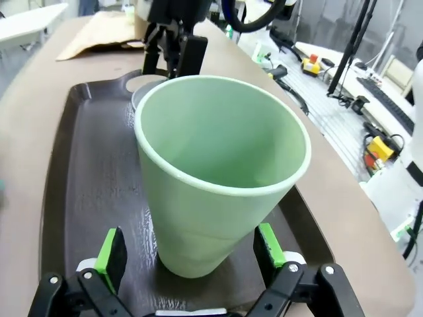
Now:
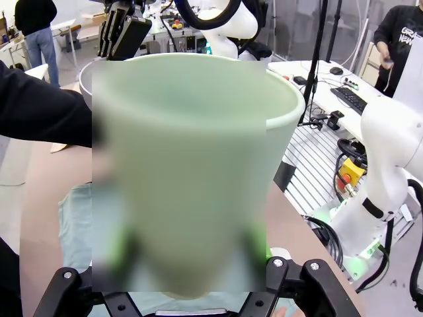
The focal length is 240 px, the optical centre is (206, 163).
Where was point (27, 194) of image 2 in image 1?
[17, 95]
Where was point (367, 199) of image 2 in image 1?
[412, 162]
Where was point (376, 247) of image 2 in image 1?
[406, 229]
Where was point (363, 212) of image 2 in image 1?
[405, 179]
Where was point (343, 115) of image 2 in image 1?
[368, 101]
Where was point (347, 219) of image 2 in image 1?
[385, 188]
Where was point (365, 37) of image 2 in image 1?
[387, 49]
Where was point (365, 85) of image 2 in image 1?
[388, 85]
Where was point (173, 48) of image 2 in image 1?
hidden
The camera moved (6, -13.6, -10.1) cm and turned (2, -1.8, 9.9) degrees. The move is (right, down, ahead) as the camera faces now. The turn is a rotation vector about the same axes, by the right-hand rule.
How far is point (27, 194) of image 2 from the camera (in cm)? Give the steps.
Same point in image 1: (17, 95)
Lens distortion: too large to triangulate
Depth ≈ 48.5 cm
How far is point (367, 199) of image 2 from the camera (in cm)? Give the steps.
Same point in image 1: (412, 162)
Lens distortion: too large to triangulate
Depth ≈ 43.3 cm
